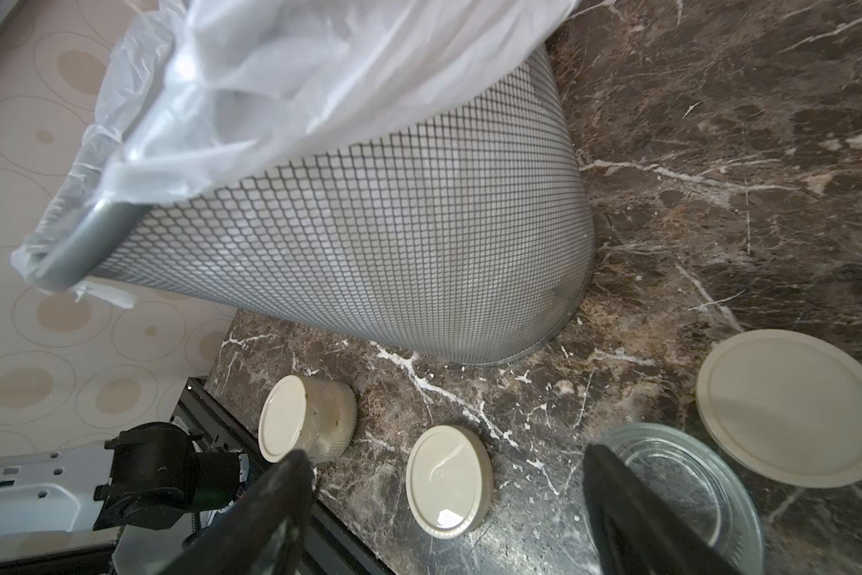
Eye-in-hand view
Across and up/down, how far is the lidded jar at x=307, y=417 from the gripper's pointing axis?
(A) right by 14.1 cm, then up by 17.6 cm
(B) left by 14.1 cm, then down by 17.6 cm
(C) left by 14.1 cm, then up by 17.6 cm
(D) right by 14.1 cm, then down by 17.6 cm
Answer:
(B) left by 14.1 cm, then down by 17.6 cm
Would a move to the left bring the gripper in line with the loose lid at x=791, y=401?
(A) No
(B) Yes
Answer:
(A) No
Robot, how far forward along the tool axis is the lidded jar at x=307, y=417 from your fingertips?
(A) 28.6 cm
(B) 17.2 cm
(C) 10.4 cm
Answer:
(B) 17.2 cm
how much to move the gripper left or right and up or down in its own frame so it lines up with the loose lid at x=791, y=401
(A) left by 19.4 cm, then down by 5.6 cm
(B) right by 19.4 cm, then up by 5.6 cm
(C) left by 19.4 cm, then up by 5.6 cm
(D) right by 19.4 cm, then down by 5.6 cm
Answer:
(D) right by 19.4 cm, then down by 5.6 cm
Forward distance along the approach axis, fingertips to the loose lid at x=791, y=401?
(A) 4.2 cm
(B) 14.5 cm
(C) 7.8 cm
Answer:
(C) 7.8 cm
